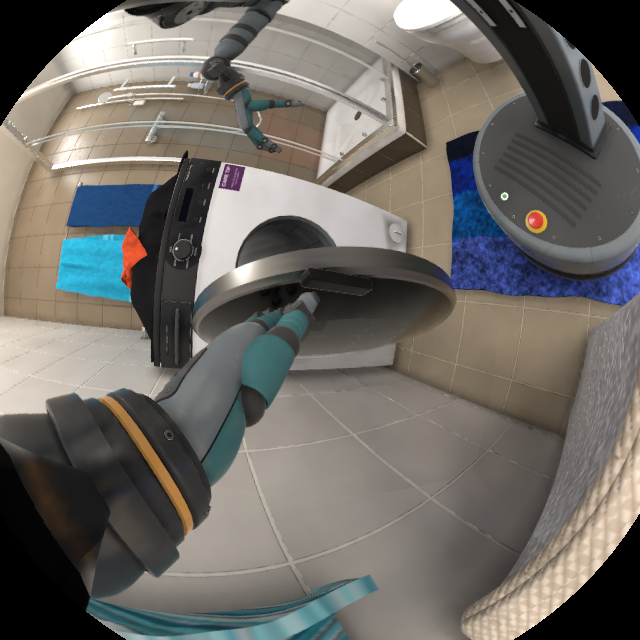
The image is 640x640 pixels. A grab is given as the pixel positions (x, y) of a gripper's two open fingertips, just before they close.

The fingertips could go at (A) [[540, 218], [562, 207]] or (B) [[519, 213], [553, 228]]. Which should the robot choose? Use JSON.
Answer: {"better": "B", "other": "finger_hits_object"}

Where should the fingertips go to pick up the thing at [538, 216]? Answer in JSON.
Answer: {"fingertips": [[524, 225], [547, 215]]}

